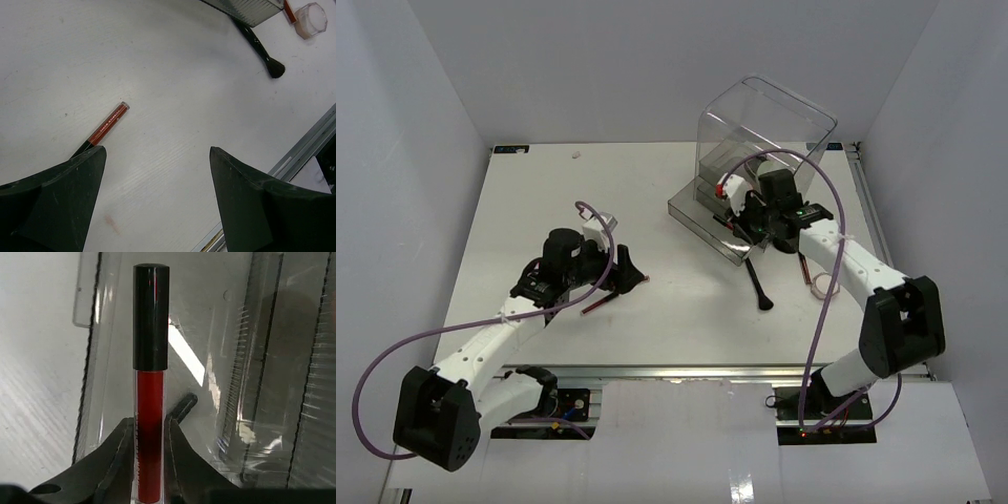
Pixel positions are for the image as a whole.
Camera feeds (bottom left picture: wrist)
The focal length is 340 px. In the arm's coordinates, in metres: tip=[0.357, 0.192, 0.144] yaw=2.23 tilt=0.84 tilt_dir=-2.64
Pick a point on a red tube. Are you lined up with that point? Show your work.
Red tube: at (149, 393)
Spot straight below the gripper: (149, 427)
Offset right in the image: about -0.003 m
Offset up in the image: about 0.016 m
Image right, in the arm's axes = (cos(yaw), sin(yaw)) = (cos(2.23), sin(2.23)) = (-0.612, 0.790)
Image up, in the arm's axes = (-sin(yaw), cos(yaw)) = (-0.790, -0.612)
Move = offset right * image right + offset up * image up = -0.003 * (-0.612, 0.790) + 0.016 * (-0.790, -0.612) = (-0.011, -0.012) m
Goal = tip + move = (0.357, 0.192) + (-0.011, -0.012) = (0.346, 0.180) m
Distance to move = sqrt((-0.011)^2 + (-0.012)^2) = 0.016 m
Lined up (within 0.02 m)? 0.016 < 0.02, so yes
